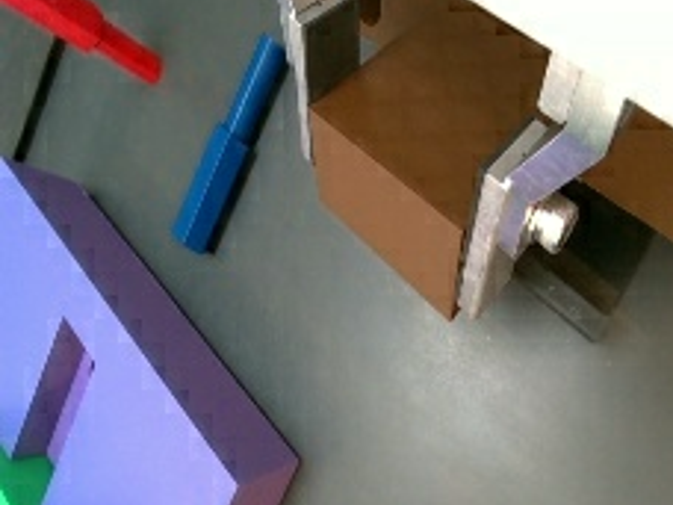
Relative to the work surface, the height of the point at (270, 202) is 0.0 centimetres.
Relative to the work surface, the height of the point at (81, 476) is 5.4 centimetres.
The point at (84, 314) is 5.4 centimetres above the work surface.
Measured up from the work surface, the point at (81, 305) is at 5.4 centimetres.
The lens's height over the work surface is 21.4 centimetres.
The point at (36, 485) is 4.7 centimetres above the work surface.
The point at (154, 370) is 5.4 centimetres above the work surface.
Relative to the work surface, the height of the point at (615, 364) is 0.0 centimetres.
